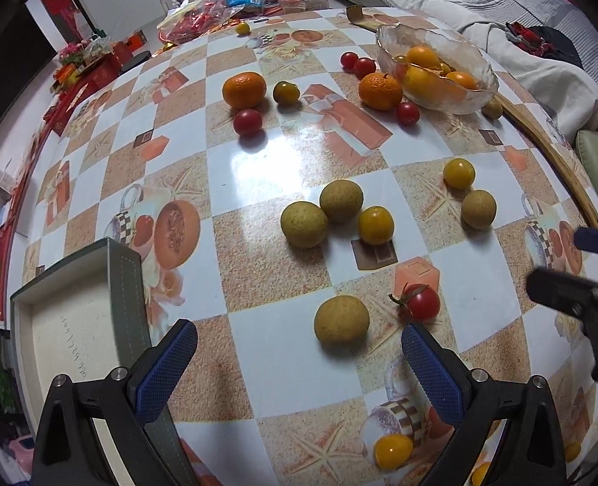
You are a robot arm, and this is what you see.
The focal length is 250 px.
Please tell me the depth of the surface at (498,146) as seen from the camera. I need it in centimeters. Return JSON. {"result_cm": 16.4}
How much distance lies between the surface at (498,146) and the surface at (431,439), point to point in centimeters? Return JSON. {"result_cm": 24.8}
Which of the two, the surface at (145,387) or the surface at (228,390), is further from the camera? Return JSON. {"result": "surface at (228,390)"}
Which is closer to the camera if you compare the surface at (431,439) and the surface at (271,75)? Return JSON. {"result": "surface at (431,439)"}
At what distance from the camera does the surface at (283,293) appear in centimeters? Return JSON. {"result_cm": 14.1}
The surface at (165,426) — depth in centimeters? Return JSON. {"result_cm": 10.6}
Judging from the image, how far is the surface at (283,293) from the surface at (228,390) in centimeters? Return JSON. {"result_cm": 6.9}
